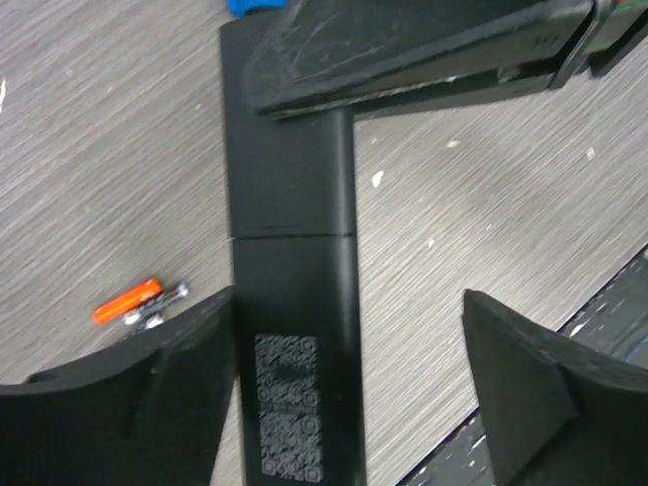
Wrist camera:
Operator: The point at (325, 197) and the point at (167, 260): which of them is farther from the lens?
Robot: The point at (167, 260)
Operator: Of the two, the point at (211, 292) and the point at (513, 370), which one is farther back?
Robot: The point at (211, 292)
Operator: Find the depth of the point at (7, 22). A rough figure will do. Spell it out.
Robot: Two hundred eighty-two millimetres
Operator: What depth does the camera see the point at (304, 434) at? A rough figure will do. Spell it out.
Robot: One hundred twenty millimetres
